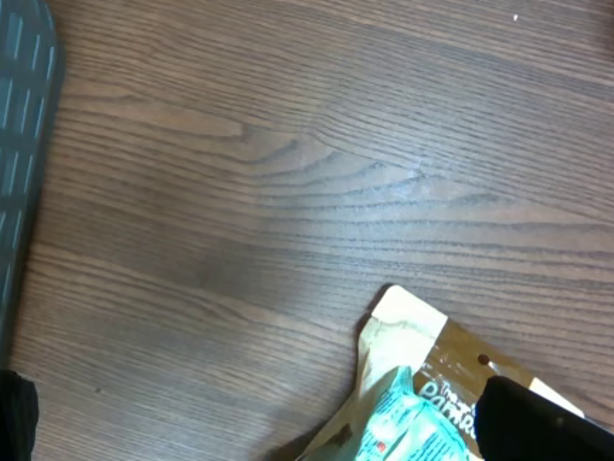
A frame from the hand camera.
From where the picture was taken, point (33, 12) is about 24.2 centimetres away.
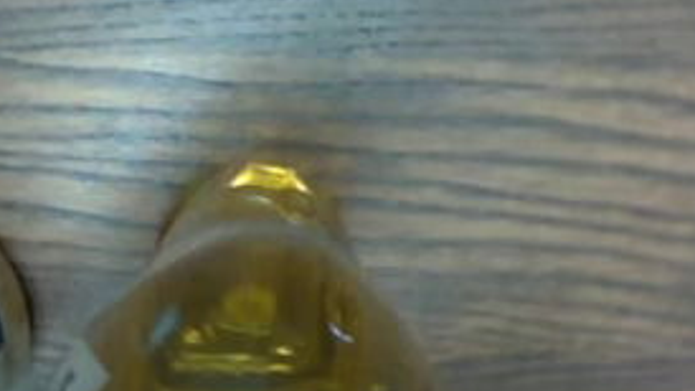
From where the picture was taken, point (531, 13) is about 20.2 centimetres away.
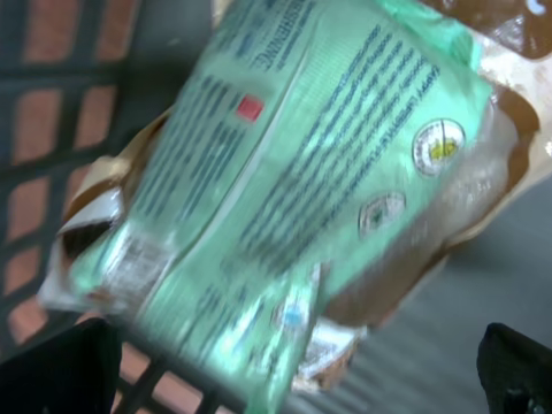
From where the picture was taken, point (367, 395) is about 19.5 centimetres away.
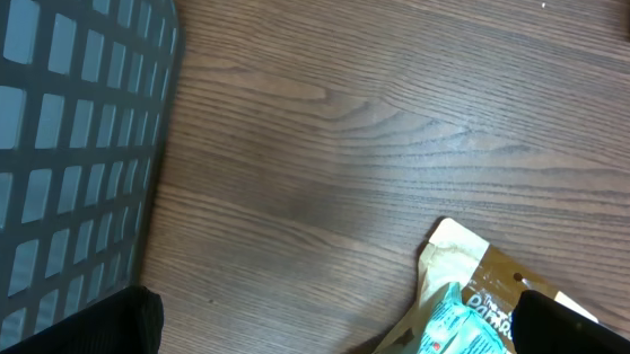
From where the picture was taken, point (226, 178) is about 34.0 centimetres away.
